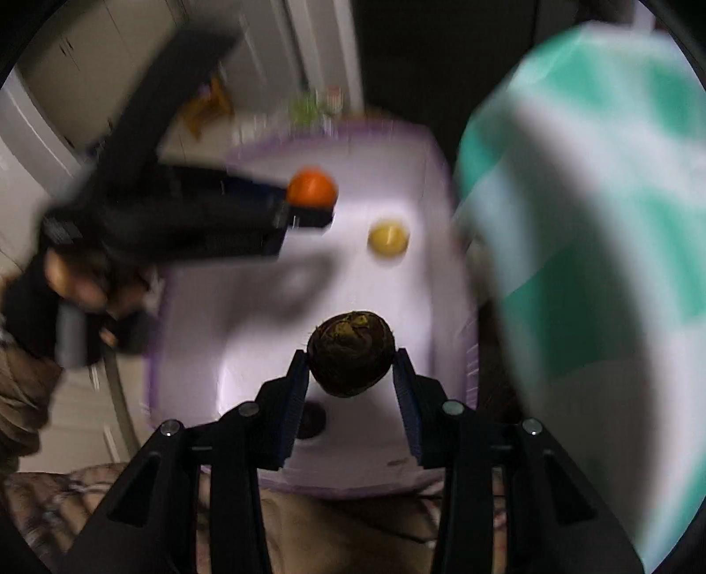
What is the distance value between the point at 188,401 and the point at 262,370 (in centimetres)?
9.7

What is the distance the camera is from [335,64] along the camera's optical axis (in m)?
0.678

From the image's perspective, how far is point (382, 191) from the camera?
32.1 cm

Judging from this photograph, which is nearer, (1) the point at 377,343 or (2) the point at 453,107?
(1) the point at 377,343

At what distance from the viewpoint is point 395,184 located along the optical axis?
12.07 inches

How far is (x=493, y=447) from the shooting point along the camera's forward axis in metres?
0.062

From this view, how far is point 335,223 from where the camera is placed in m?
0.359

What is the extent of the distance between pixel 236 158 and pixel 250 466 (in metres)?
0.309

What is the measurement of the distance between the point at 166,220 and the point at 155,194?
14 mm

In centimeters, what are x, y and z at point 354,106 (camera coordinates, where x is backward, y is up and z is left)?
(-82.0, 66.9, -0.8)

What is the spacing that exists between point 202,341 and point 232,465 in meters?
0.259

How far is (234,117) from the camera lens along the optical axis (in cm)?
131.5

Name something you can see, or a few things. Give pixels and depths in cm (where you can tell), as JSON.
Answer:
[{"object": "yellow fruit", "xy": [388, 236], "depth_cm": 30.0}, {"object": "mandarin", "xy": [310, 188]}, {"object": "dark brown wrinkled fruit", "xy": [350, 351], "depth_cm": 10.9}]

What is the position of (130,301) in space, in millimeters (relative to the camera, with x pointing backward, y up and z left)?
(-100, -5, 107)

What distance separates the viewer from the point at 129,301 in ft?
0.326

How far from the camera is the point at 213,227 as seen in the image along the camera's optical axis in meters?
0.110

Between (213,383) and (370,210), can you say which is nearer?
(213,383)

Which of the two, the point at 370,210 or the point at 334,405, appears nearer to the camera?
the point at 334,405
